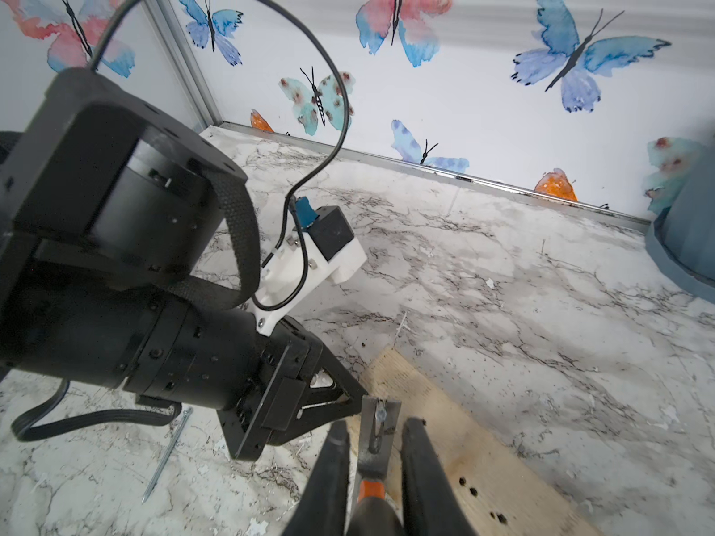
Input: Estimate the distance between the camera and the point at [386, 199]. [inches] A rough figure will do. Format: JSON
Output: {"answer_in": 17}
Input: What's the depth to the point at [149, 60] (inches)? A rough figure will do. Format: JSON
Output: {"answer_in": 21}
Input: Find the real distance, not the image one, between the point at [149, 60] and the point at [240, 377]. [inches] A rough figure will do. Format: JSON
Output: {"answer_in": 24}
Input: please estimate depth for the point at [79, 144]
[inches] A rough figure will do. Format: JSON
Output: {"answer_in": 4}
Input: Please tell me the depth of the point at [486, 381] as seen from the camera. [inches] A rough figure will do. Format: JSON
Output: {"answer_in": 11}
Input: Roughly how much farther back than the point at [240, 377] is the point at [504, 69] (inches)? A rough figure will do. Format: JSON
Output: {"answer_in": 7}
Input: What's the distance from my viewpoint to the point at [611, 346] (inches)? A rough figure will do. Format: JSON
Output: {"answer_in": 11}
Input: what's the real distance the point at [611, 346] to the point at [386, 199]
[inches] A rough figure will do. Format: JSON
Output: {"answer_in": 12}
